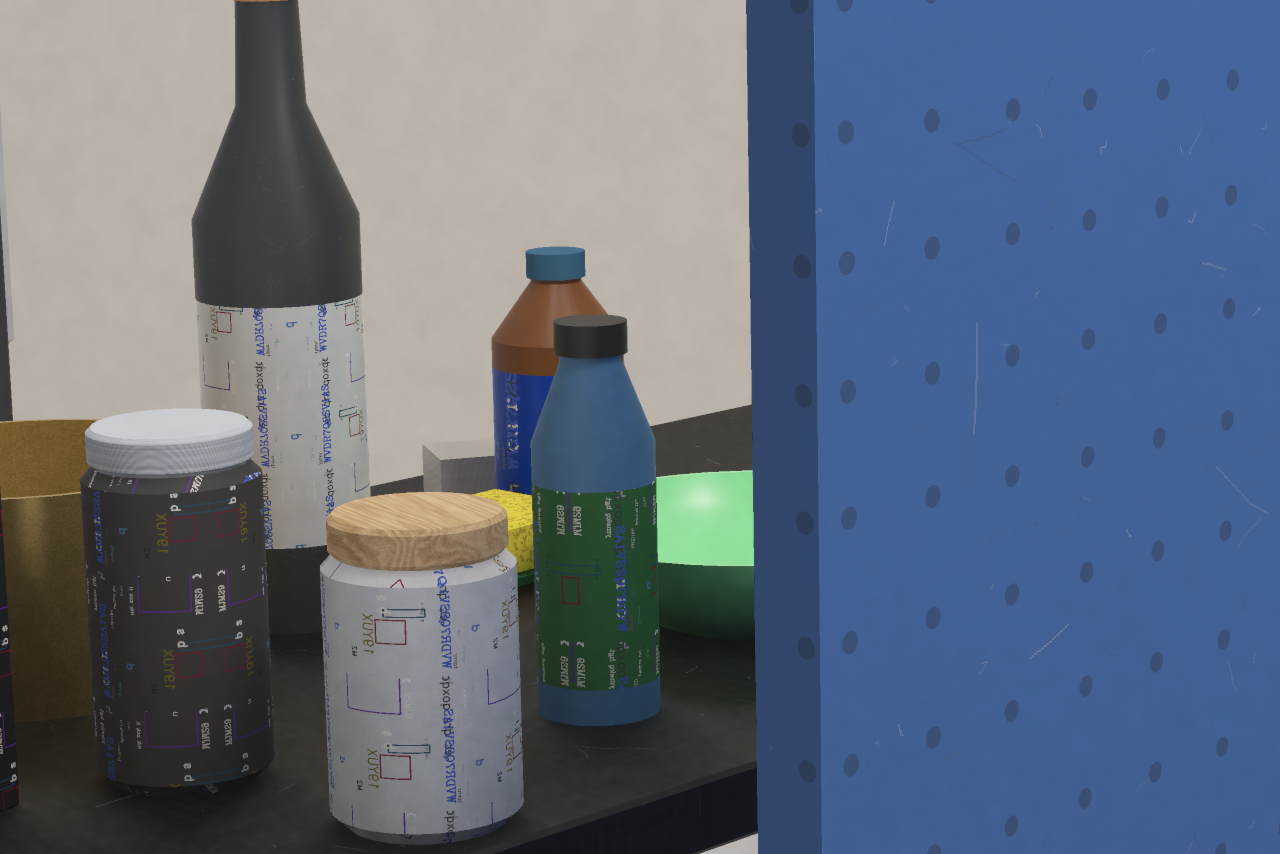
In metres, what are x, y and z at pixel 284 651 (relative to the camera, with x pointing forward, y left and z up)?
(1.429, 0.158, -0.100)

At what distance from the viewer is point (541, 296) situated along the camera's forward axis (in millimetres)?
1615

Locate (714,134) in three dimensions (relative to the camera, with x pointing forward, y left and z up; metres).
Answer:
(3.850, -0.089, 0.351)

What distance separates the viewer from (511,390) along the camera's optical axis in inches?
63.61

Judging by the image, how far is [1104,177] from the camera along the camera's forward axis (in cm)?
77.0

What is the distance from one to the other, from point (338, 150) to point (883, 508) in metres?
3.371

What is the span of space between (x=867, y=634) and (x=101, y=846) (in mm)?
516

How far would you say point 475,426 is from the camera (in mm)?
4050

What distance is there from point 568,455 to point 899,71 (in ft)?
1.924

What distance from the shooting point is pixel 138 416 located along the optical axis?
124.1cm

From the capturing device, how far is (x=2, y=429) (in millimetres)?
1468

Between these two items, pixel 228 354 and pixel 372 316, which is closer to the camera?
pixel 228 354

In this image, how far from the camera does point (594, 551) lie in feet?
4.238

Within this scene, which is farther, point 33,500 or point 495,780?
point 33,500

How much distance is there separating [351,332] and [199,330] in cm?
6.9

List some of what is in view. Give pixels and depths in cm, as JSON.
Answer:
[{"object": "jar", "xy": [421, 667], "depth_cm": 114.5}]

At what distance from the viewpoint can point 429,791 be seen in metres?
1.155

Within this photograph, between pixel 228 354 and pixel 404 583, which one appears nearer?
pixel 404 583
